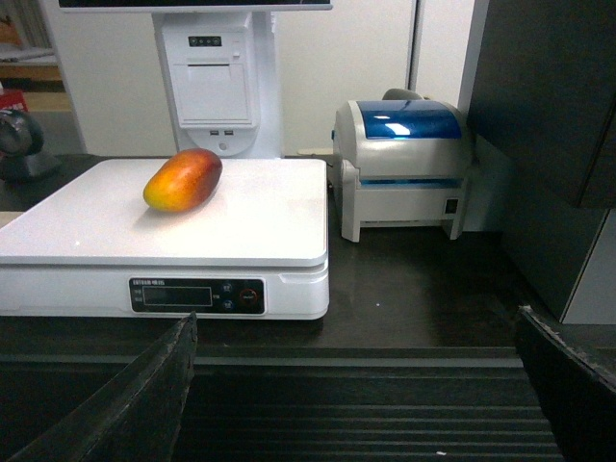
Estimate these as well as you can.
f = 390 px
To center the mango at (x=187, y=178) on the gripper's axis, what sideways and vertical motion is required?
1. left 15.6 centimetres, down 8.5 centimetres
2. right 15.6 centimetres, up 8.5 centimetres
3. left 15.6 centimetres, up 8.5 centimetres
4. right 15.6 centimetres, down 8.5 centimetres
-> 1
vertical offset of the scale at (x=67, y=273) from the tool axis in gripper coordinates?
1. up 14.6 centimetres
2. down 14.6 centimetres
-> 2
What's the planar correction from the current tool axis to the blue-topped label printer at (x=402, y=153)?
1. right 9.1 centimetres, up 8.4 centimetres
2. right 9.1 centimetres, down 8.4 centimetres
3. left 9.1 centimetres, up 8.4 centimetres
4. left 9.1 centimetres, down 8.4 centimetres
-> 2
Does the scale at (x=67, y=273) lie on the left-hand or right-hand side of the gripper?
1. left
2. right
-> 1
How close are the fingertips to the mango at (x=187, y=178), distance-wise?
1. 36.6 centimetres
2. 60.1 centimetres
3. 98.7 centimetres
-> 1
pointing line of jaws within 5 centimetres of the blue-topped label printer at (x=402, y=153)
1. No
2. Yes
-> 1
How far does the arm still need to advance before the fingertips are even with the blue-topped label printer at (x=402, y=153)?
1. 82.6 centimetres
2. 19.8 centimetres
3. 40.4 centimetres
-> 3
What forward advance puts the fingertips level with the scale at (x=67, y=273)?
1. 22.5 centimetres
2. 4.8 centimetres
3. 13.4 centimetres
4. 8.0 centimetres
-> 1
